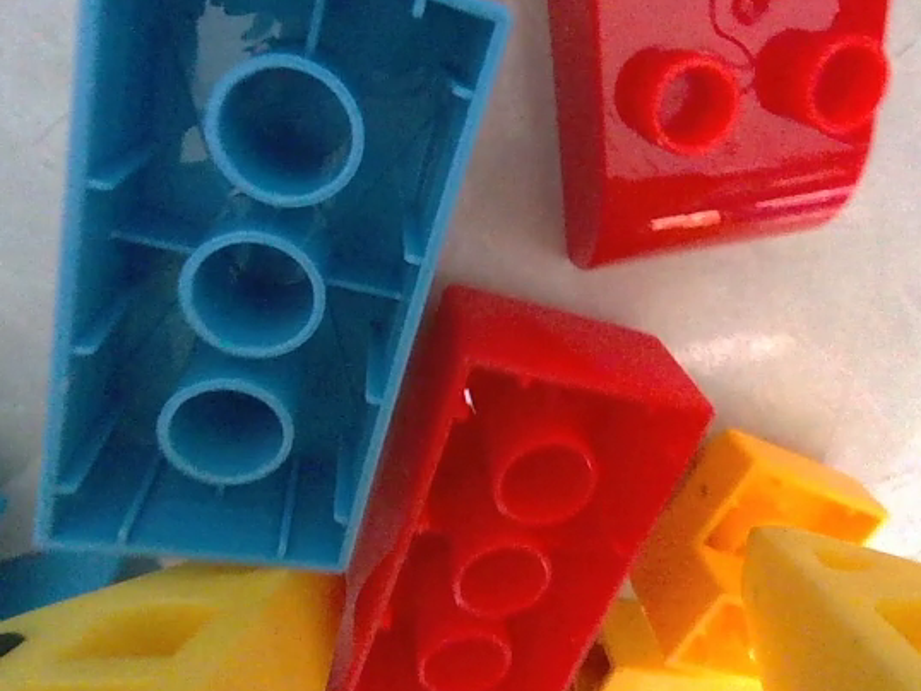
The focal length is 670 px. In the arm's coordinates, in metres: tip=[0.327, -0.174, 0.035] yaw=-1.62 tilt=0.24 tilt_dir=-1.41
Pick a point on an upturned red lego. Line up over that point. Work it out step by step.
Upturned red lego: pixel (516, 527)
Where the gripper would land: (543, 562)
Offset right in the image ~ -0.004 m
Offset up in the image ~ 0.010 m
Image right, in the arm's axes = (cos(yaw), sin(yaw)) = (cos(-1.62), sin(-1.62)) = (-0.049, -0.999)
Image up, in the arm's axes = (-sin(yaw), cos(yaw)) = (0.999, -0.049)
Move = offset right * image right + offset up * image up = -0.004 * (-0.049, -0.999) + 0.010 * (0.999, -0.049) = (0.010, 0.004) m
New position = tip + move = (0.327, -0.174) + (0.010, 0.004) = (0.337, -0.170) m
Distance to move = sqrt(0.010**2 + 0.004**2) = 0.011 m
Lined up before the move (within 0.02 m)? 0.011 < 0.02, so yes
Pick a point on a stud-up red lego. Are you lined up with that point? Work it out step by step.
Stud-up red lego: pixel (736, 67)
Where the gripper would land: (543, 562)
Offset right in the image ~ 0.019 m
Offset up in the image ~ 0.065 m
Image right, in the arm's axes = (cos(yaw), sin(yaw)) = (cos(-1.62), sin(-1.62)) = (-0.049, -0.999)
Image up, in the arm's axes = (-sin(yaw), cos(yaw)) = (0.999, -0.049)
Move = offset right * image right + offset up * image up = 0.019 * (-0.049, -0.999) + 0.065 * (0.999, -0.049) = (0.064, -0.022) m
New position = tip + move = (0.327, -0.174) + (0.064, -0.022) = (0.391, -0.196) m
Distance to move = sqrt(0.064**2 + (-0.022)**2) = 0.068 m
Lined up (within 0.02 m)? 0.068 >= 0.02, so no
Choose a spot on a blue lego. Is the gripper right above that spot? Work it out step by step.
Blue lego: pixel (259, 236)
Where the gripper would land: (543, 562)
Offset right in the image ~ -0.028 m
Offset up in the image ~ 0.050 m
Image right, in the arm's axes = (cos(yaw), sin(yaw)) = (cos(-1.62), sin(-1.62)) = (-0.049, -0.999)
Image up, in the arm's axes = (-sin(yaw), cos(yaw)) = (0.999, -0.049)
Move = offset right * image right + offset up * image up = -0.028 * (-0.049, -0.999) + 0.050 * (0.999, -0.049) = (0.051, 0.026) m
New position = tip + move = (0.327, -0.174) + (0.051, 0.026) = (0.378, -0.148) m
Distance to move = sqrt(0.051**2 + 0.026**2) = 0.057 m
Lined up (within 0.02 m)? 0.057 >= 0.02, so no
